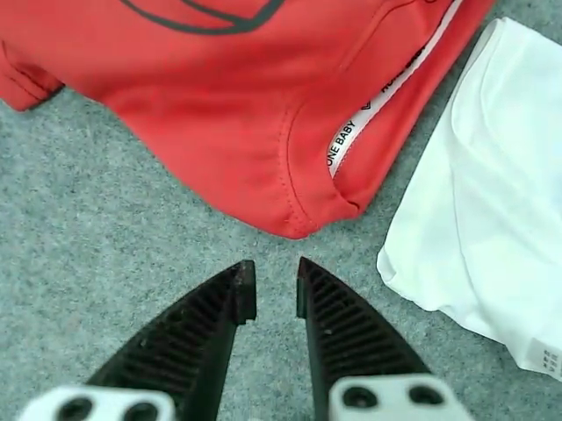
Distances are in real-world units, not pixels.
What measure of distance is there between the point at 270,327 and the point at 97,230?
106 millimetres

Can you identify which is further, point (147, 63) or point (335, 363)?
point (147, 63)

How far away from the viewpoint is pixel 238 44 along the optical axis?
0.137 m

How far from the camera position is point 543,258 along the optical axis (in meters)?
0.204

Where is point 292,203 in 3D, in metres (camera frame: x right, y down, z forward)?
(0.010, -0.002, 0.180)

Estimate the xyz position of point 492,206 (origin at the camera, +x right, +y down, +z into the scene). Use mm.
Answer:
(111, 0, 201)

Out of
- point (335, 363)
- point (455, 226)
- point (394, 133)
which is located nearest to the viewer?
point (335, 363)

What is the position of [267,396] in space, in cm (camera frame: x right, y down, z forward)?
(-0.2, 10.6, 22.4)

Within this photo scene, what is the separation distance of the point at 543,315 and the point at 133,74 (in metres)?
0.231

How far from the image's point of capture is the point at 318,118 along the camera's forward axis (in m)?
0.172

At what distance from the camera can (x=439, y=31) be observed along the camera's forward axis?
0.160 m

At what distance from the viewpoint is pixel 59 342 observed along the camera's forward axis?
0.727ft

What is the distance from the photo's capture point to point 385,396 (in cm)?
7.4

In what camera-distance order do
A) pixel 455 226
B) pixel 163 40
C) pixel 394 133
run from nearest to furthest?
pixel 163 40 < pixel 394 133 < pixel 455 226

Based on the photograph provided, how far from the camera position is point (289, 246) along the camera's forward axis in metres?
0.207

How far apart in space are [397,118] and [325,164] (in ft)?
0.119

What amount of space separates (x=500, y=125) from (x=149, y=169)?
17.5cm

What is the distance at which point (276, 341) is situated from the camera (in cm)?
21.7

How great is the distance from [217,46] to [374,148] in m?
0.084

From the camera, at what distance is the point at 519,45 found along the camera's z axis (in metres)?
0.187

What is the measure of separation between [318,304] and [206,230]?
110 millimetres

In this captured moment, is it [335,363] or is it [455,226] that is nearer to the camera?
[335,363]

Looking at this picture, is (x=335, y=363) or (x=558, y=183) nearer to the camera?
(x=335, y=363)
